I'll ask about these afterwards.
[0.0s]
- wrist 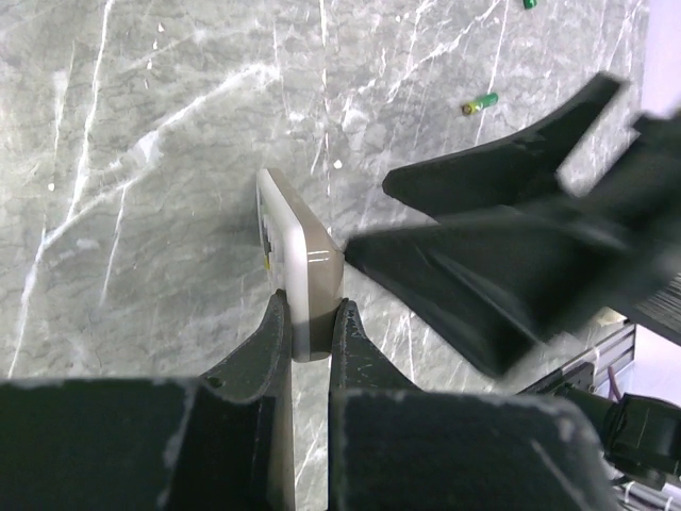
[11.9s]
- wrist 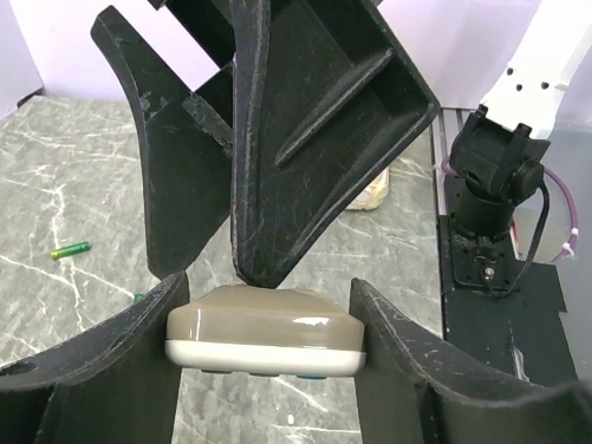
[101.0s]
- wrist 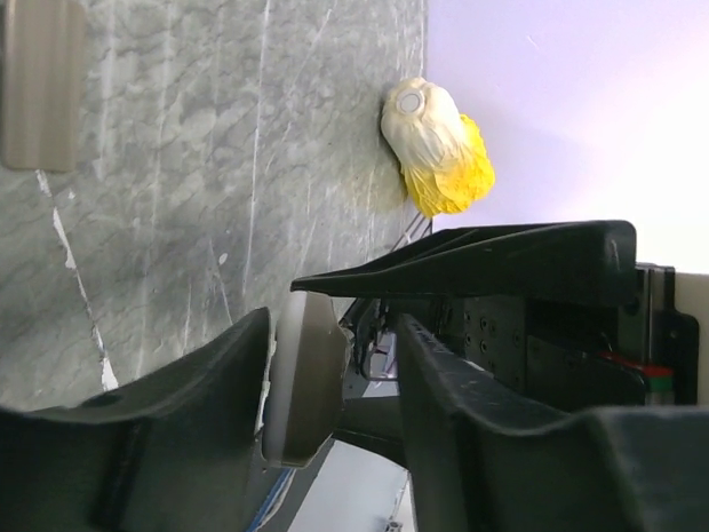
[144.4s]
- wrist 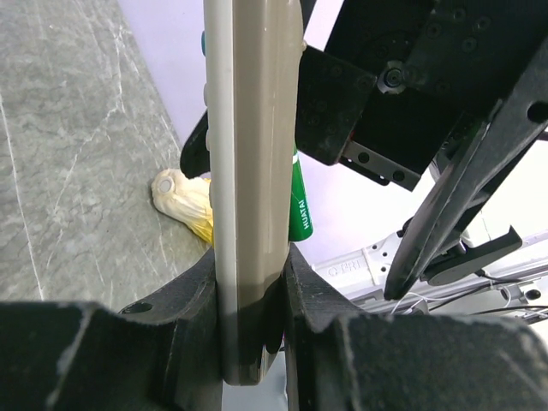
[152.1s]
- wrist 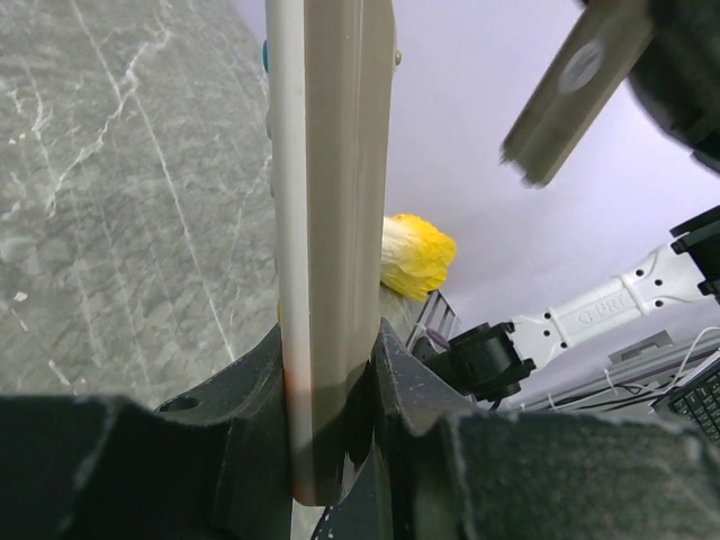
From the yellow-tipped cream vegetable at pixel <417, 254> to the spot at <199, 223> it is 12 inches.
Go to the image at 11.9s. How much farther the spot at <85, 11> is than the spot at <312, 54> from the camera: 25 inches.
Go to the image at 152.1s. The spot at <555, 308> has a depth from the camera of 19 inches.
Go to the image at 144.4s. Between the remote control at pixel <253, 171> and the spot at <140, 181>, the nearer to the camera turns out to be the remote control at pixel <253, 171>.
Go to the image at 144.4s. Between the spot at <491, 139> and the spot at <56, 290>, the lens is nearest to the spot at <491, 139>.
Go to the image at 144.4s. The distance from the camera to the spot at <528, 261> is 31 inches.
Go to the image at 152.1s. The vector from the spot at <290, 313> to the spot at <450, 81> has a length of 29 inches.
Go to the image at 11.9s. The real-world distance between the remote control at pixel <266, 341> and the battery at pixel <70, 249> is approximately 20 inches.
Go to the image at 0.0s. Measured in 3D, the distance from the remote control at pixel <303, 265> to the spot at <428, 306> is 2 inches.
